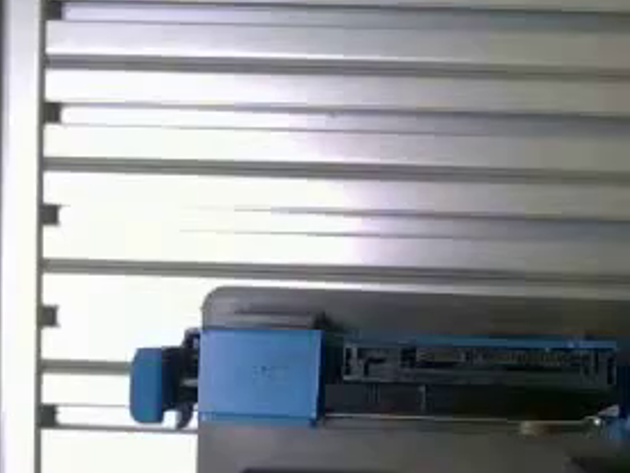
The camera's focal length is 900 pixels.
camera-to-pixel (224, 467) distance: 34.3 cm
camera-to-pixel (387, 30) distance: 35.6 cm
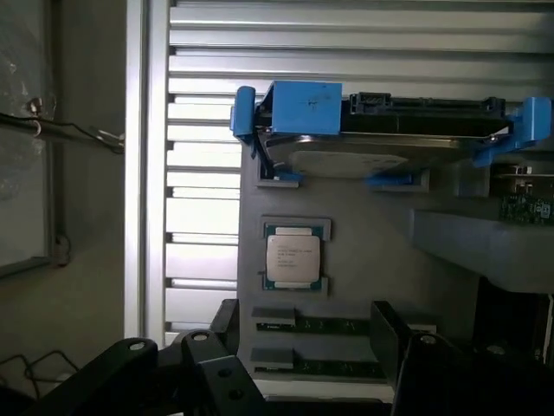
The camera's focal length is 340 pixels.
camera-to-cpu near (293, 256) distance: 27.1 cm
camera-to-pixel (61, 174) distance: 112.1 cm
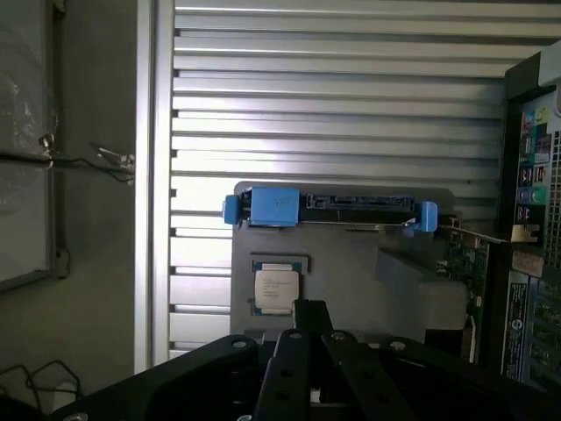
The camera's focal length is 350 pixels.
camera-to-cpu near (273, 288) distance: 33.0 cm
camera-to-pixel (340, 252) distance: 34.2 cm
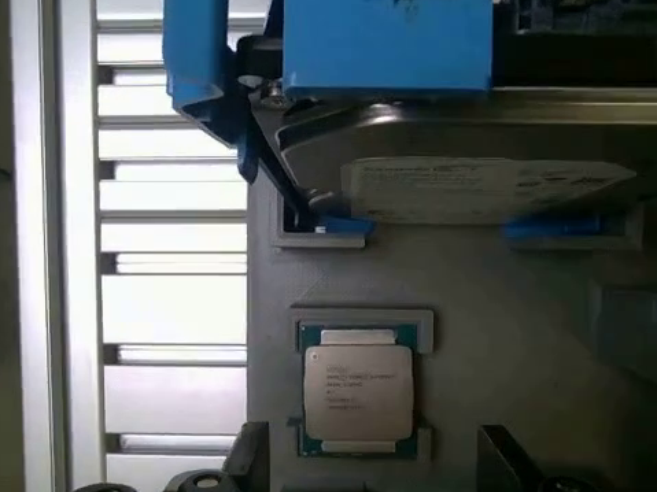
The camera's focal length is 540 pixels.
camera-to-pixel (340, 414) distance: 20.5 cm
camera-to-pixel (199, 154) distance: 23.1 cm
